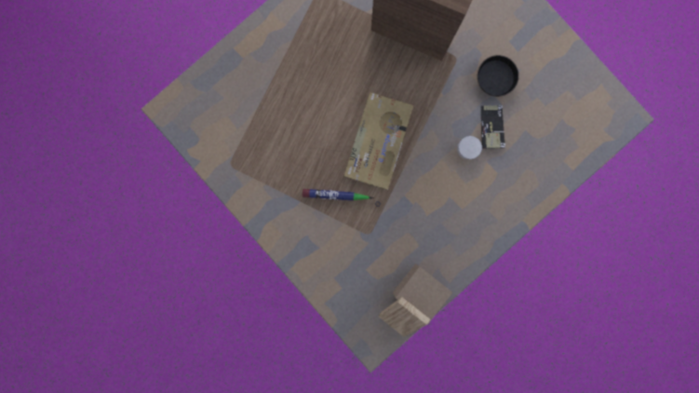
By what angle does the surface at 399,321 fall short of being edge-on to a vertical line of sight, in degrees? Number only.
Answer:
27
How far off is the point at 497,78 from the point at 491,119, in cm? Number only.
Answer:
8
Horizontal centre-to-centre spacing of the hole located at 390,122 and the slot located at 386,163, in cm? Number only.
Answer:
8
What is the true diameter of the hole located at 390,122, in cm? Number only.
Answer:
4
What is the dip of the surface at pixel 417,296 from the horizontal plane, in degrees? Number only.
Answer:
0
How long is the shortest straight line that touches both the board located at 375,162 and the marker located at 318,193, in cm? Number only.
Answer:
2
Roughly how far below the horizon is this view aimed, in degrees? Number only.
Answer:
87
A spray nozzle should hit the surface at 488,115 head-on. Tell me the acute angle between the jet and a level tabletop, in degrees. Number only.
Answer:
81
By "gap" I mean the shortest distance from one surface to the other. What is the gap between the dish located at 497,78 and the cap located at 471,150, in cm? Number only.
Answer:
8
